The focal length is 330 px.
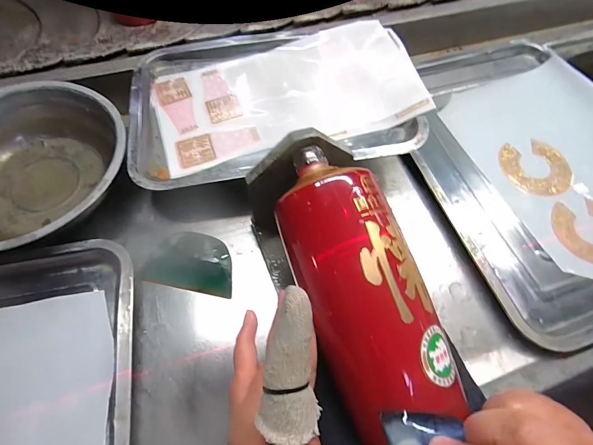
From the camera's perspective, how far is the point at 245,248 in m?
0.350

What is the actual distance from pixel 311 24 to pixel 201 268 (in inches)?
15.47

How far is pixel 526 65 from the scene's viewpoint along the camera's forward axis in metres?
0.489

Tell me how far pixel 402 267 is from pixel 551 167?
34.2 cm

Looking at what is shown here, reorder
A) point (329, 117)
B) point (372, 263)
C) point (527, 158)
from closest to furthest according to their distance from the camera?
point (372, 263)
point (329, 117)
point (527, 158)

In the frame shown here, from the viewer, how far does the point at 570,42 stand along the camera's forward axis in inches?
21.60

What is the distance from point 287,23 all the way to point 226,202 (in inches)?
11.80

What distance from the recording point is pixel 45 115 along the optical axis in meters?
0.371

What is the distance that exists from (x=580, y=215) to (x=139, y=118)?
1.694 ft

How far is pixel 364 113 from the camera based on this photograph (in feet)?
1.221

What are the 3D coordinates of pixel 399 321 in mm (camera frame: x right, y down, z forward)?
(61, 58, 192)

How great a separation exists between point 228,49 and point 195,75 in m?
0.058

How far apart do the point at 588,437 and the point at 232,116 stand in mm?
371

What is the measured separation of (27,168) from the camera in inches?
15.10

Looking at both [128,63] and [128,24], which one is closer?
[128,63]

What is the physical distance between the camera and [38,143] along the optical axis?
396 mm

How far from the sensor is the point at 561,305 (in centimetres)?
32.5

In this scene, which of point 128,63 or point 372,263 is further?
point 128,63

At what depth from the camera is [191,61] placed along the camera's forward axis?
1.350 feet

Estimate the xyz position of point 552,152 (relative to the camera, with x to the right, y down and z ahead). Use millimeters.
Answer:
(331, -90, 421)

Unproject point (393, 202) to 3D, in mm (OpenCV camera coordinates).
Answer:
(115, -24, 386)

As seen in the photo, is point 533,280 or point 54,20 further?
point 54,20

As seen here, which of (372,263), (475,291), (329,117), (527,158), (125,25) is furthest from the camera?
(125,25)
